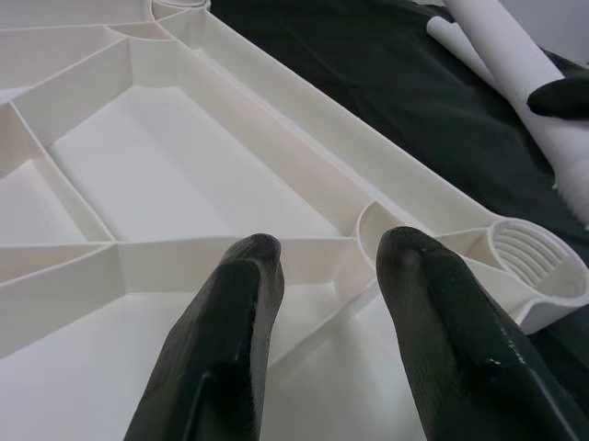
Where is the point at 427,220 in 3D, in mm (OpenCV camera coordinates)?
(70, 0, 203)

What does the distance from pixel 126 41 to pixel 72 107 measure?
55mm

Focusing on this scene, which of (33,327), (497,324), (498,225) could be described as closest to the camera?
(497,324)

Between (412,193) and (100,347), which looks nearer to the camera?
(100,347)

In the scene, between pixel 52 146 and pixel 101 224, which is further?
pixel 52 146

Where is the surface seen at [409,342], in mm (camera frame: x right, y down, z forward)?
(24, 26, 79)

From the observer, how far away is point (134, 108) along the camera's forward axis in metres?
0.220

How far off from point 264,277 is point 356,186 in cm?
11.9

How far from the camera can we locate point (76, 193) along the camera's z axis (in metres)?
0.150

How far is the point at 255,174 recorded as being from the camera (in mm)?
205

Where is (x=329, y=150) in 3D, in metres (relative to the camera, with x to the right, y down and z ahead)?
(0.020, -0.042, 0.227)

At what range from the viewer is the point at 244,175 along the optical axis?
20.3 centimetres

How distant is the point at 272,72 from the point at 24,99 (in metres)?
0.139

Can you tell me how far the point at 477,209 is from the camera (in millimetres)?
193

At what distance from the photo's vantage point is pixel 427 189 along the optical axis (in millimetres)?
200

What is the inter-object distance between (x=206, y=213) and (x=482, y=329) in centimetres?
14.0

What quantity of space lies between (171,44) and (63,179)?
11.9 cm

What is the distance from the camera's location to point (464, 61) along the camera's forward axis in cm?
46.4

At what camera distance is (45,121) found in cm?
18.2

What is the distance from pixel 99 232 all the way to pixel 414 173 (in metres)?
0.152

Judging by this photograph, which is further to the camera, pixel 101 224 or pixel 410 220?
pixel 410 220

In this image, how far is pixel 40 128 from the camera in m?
0.180

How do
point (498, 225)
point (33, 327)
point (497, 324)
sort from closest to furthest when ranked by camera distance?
1. point (497, 324)
2. point (33, 327)
3. point (498, 225)
